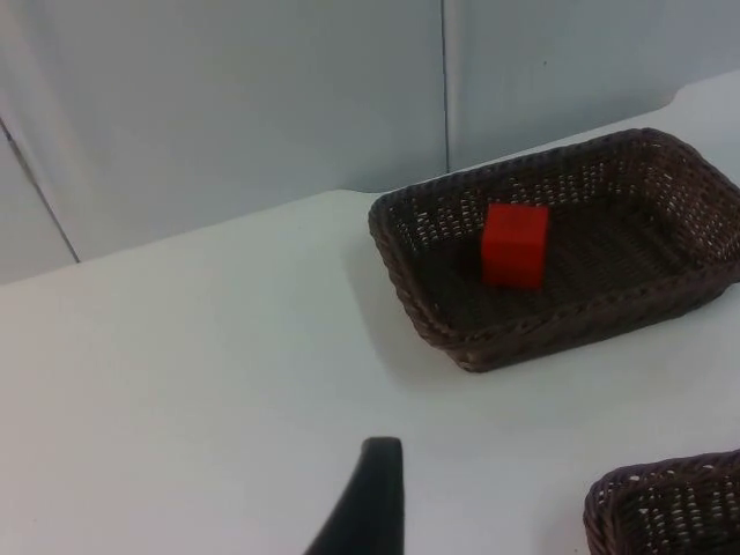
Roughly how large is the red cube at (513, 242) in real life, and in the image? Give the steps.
Real size ≈ 6.7 cm
Endpoints: (510, 286), (516, 205)
Apparent size = sqrt((516 - 510)^2 + (286 - 205)^2) = 81 px
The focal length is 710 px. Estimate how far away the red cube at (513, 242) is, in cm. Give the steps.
Depth = focal length * real size / apparent size = 710 * 6.7 / 81 = 58.7 cm
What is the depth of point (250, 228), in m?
0.72
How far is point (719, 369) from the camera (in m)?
0.54
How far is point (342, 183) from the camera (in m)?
0.75
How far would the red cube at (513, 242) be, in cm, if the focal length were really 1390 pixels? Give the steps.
Depth = focal length * real size / apparent size = 1390 * 6.7 / 81 = 115.0 cm
